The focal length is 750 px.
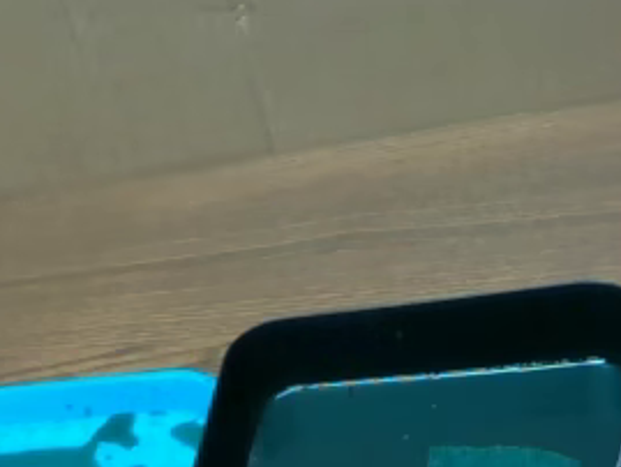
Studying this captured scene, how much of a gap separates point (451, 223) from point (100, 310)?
239 millimetres

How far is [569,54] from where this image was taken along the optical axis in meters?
0.592

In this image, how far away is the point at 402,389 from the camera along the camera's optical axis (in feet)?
1.203

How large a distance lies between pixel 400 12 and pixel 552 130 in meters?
0.149

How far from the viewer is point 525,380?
13.97 inches

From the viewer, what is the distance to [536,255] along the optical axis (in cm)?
44.7

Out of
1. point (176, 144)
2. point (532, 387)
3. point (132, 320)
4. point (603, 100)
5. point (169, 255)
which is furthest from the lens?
point (176, 144)

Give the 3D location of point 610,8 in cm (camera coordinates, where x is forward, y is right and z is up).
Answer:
(57.0, 22.7, 17.1)

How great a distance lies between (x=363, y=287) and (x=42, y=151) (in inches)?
15.37

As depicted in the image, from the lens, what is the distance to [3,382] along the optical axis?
45.1 centimetres

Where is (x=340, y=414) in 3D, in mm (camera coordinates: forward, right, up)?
(360, 13, -84)

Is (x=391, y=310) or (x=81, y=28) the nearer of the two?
(x=391, y=310)

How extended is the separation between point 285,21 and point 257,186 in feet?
0.448

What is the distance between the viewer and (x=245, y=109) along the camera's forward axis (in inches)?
25.53

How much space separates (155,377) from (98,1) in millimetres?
362

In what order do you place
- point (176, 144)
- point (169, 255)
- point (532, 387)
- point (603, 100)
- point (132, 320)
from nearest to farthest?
point (532, 387) < point (132, 320) < point (169, 255) < point (603, 100) < point (176, 144)

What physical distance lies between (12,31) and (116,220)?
0.200 metres

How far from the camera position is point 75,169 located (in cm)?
70.3

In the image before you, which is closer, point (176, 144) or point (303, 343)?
point (303, 343)

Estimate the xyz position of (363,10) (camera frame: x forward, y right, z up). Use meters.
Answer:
(0.592, 0.042, 0.179)

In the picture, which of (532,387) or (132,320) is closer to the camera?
(532,387)

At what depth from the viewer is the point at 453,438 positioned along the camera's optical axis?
0.335 m

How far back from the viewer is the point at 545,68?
0.599 m
